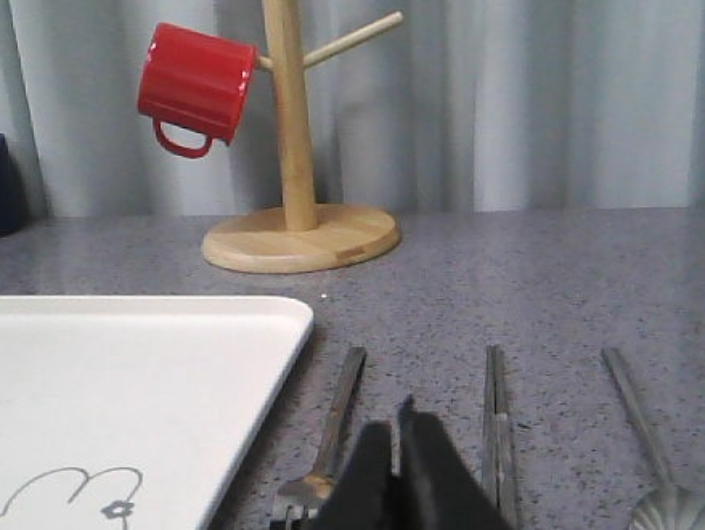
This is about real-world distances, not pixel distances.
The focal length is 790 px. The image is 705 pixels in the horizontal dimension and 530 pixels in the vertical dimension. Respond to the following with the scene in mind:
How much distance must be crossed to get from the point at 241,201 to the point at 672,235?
35.9 centimetres

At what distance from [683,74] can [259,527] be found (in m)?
0.501

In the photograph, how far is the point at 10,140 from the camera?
71.6 centimetres

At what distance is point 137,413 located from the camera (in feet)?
1.210

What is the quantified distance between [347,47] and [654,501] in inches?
15.83

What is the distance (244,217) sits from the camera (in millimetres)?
642

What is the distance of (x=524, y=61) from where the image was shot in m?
0.622

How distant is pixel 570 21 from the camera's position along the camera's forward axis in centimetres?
62.1

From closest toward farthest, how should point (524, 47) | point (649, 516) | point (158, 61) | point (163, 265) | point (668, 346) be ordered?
point (649, 516) < point (668, 346) < point (158, 61) < point (163, 265) < point (524, 47)

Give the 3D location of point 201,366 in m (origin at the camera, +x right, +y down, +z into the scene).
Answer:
(-0.077, 0.052, 0.410)

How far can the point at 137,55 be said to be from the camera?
68.7cm

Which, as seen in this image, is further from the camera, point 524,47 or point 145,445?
point 524,47

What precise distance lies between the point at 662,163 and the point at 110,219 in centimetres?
47.3

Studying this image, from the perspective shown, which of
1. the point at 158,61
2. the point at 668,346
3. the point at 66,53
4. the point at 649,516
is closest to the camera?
the point at 649,516

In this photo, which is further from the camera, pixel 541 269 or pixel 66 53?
pixel 66 53

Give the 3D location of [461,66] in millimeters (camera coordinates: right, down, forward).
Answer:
(90, -163, 647)

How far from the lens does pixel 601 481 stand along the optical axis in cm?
29.6

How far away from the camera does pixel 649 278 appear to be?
49.3 cm

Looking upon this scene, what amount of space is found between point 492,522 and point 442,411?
27.3 centimetres

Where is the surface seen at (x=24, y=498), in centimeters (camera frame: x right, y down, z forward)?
(-12.5, 8.9, 31.1)

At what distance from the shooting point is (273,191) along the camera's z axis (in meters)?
0.709

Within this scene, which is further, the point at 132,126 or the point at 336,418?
the point at 132,126
